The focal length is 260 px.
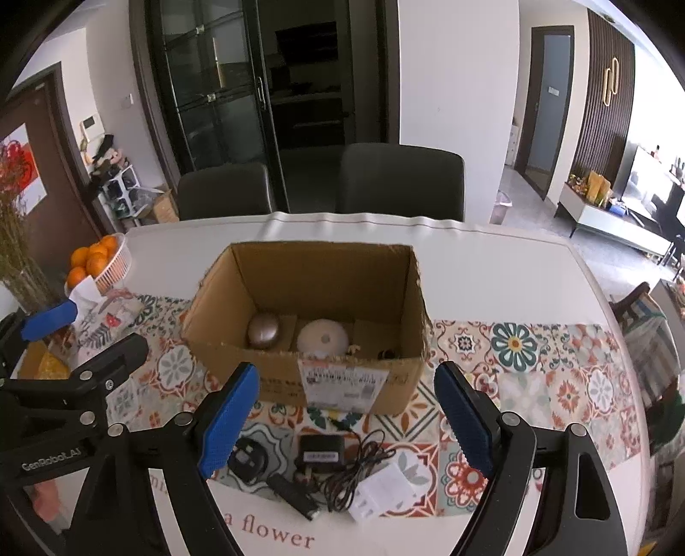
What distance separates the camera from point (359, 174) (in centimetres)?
71.7

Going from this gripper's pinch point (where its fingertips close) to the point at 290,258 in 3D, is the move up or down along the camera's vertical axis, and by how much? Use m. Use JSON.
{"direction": "up", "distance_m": 0.081}

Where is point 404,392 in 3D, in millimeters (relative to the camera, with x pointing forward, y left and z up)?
(239, -57, -95)

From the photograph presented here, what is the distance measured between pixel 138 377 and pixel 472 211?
1696 mm

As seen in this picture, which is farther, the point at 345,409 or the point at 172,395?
the point at 172,395

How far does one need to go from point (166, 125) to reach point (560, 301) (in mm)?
2166

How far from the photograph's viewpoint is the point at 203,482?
0.164ft

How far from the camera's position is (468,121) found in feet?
3.340

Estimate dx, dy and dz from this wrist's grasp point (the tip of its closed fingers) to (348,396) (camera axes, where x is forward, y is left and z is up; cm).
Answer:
(13.0, -0.2, -6.9)

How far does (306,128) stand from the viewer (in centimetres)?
280.7

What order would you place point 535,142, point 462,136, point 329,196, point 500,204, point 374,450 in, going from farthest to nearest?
point 535,142
point 329,196
point 500,204
point 462,136
point 374,450

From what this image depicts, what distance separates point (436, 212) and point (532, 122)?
3.193 meters

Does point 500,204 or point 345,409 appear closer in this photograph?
point 345,409

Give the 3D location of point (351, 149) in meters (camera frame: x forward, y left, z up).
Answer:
(0.691, -0.015, 0.425)

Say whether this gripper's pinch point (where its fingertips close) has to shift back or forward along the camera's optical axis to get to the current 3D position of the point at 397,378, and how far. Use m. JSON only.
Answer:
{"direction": "forward", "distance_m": 0.085}

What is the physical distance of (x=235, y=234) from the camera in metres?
0.605

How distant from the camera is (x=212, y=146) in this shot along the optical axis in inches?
55.00

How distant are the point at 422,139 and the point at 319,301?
1.192m

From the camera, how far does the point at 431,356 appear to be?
1.187 ft

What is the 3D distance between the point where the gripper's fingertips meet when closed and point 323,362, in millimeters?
79

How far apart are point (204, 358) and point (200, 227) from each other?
54.6 cm

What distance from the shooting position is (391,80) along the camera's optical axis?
3.040ft

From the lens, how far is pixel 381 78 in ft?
3.455

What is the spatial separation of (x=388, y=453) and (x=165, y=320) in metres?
0.462

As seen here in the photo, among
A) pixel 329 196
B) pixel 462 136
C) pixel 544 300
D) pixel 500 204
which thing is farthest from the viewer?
pixel 329 196

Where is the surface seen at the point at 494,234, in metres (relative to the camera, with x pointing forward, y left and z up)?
(0.550, -0.356, 0.145)

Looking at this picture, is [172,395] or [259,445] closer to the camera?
[259,445]
